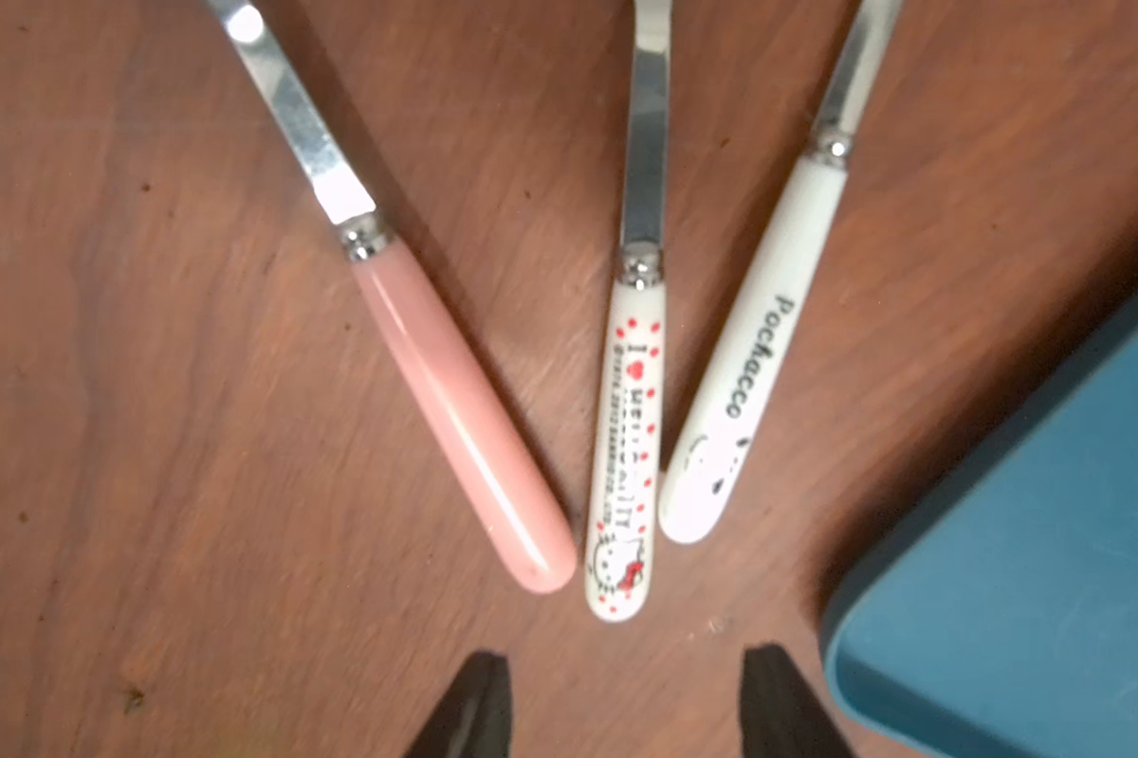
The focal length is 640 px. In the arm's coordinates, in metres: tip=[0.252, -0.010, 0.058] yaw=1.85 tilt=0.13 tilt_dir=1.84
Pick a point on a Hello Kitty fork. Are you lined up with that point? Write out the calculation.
Hello Kitty fork: pixel (626, 450)
Going straight down, the gripper lands at: (613, 478)
Gap right in the picture ≈ 0.003 m
Gap up in the picture ≈ 0.006 m
Picture right, in the arm's axes = (cos(yaw), sin(yaw)) = (cos(1.85), sin(1.85)) = (-0.276, 0.961)
Picture up, in the arm's axes = (-sin(yaw), cos(yaw)) = (-0.961, -0.276)
Move = gap right × picture right + gap up × picture up = 0.003 × (-0.276, 0.961) + 0.006 × (-0.961, -0.276) = (-0.007, 0.001) m
Goal = tip + move = (0.252, -0.010) + (-0.007, 0.001) = (0.245, -0.009) m
Length of the move = √((-0.007)² + 0.001²) = 0.007 m
Lined up (within 0.02 m)? 0.007 < 0.02, so yes
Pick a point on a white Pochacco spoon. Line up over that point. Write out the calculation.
White Pochacco spoon: pixel (748, 362)
Going straight down, the gripper lands at: (613, 478)
Gap right in the picture ≈ 0.025 m
Gap up in the picture ≈ 0.024 m
Picture right, in the arm's axes = (cos(yaw), sin(yaw)) = (cos(1.85), sin(1.85)) = (-0.276, 0.961)
Picture up, in the arm's axes = (-sin(yaw), cos(yaw)) = (-0.961, -0.276)
Move = gap right × picture right + gap up × picture up = 0.025 × (-0.276, 0.961) + 0.024 × (-0.961, -0.276) = (-0.030, 0.017) m
Goal = tip + move = (0.252, -0.010) + (-0.030, 0.017) = (0.222, 0.007) m
Length of the move = √((-0.030)² + 0.017²) = 0.034 m
Lined up before the move (within 0.02 m)? 0.034 ≥ 0.02, so no
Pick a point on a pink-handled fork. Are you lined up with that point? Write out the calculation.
Pink-handled fork: pixel (459, 430)
Going straight down, the gripper lands at: (613, 478)
Gap right in the picture ≈ -0.028 m
Gap up in the picture ≈ 0.013 m
Picture right, in the arm's axes = (cos(yaw), sin(yaw)) = (cos(1.85), sin(1.85)) = (-0.276, 0.961)
Picture up, in the arm's axes = (-sin(yaw), cos(yaw)) = (-0.961, -0.276)
Move = gap right × picture right + gap up × picture up = -0.028 × (-0.276, 0.961) + 0.013 × (-0.961, -0.276) = (-0.005, -0.030) m
Goal = tip + move = (0.252, -0.010) + (-0.005, -0.030) = (0.247, -0.040) m
Length of the move = √((-0.005)² + (-0.030)²) = 0.030 m
Lined up (within 0.02 m)? 0.030 ≥ 0.02, so no
